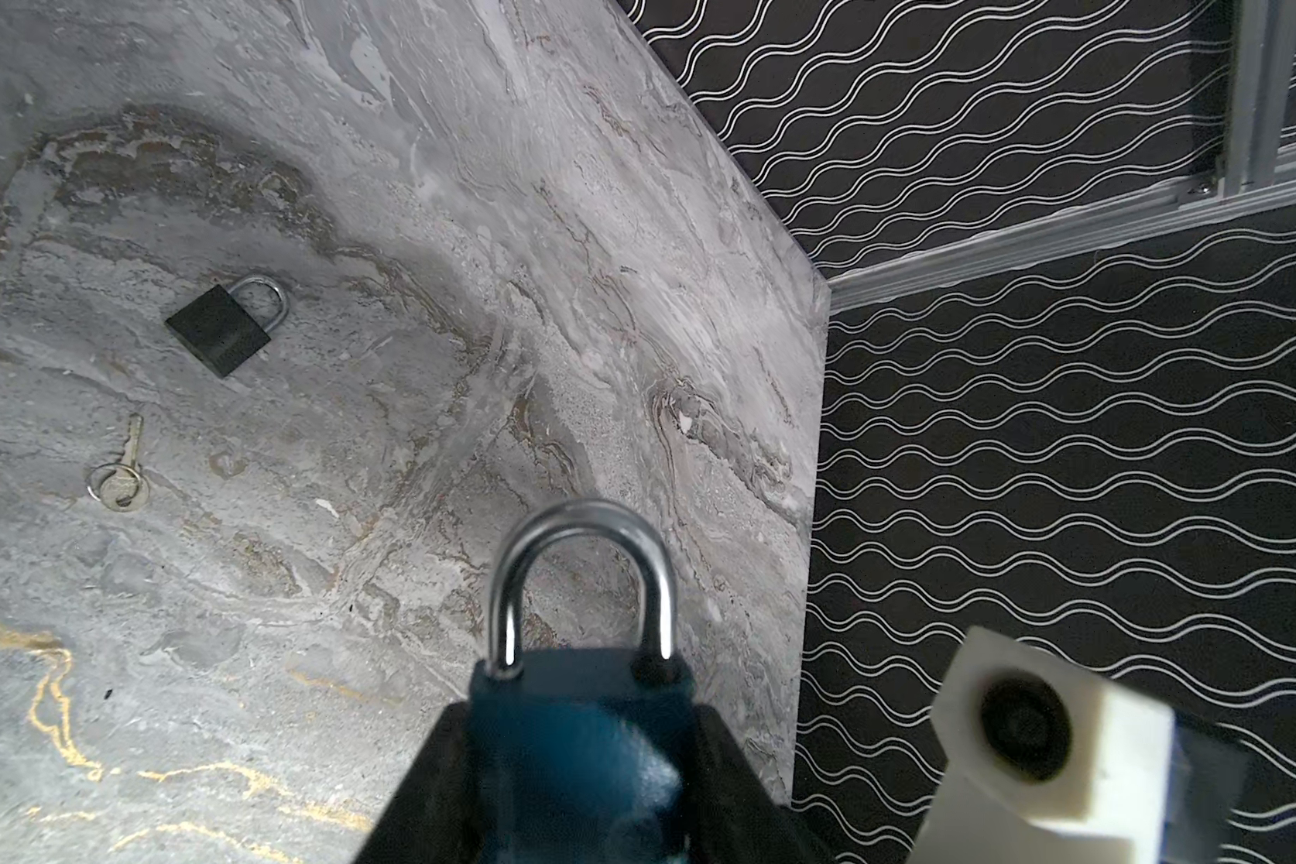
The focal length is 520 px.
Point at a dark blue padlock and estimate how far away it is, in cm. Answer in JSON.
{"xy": [579, 718], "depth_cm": 8.0}
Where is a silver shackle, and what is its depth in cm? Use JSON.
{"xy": [579, 517], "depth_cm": 8.4}
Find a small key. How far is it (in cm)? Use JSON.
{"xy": [120, 495], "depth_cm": 22.5}
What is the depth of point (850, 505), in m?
0.705
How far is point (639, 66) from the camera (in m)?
0.494
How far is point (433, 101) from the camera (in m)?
0.340
